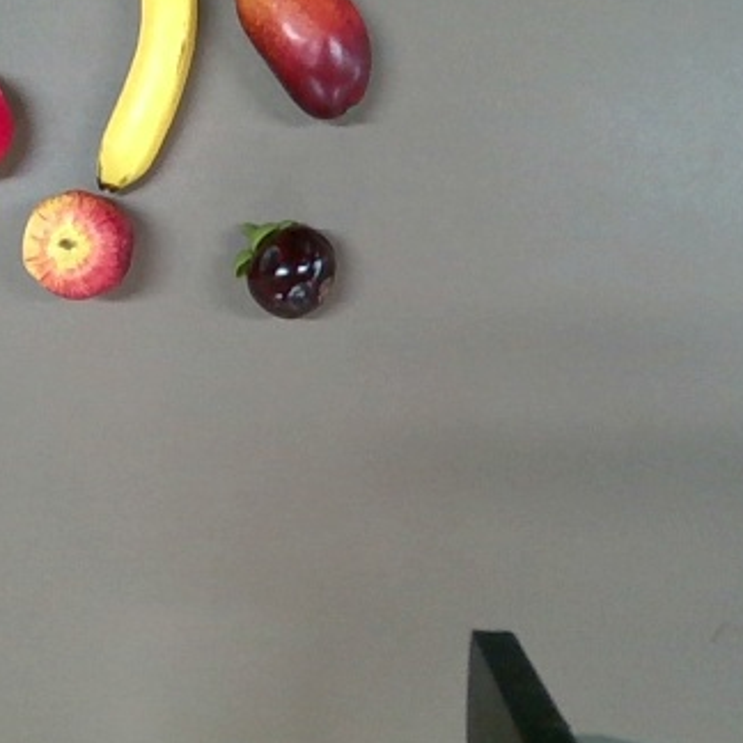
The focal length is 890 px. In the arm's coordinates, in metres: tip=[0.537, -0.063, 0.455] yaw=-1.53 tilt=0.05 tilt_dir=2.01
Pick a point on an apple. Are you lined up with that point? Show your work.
Apple: at (79, 232)
Where the gripper would land: (275, 358)
Offset right in the image ≈ -0.118 m
Offset up in the image ≈ 0.090 m
Image right, in the arm's axes = (cos(yaw), sin(yaw)) = (cos(-1.53), sin(-1.53)) = (0.041, -0.999)
Image up, in the arm's axes = (-sin(yaw), cos(yaw)) = (0.999, 0.041)
Move = offset right * image right + offset up * image up = -0.118 * (0.041, -0.999) + 0.090 * (0.999, 0.041) = (0.085, 0.122) m
New position = tip + move = (0.537, -0.063) + (0.085, 0.122) = (0.622, 0.059) m
Distance to move = sqrt(0.085^2 + 0.122^2) = 0.149 m
Lined up (within 0.02 m)? 0.149 >= 0.02, so no
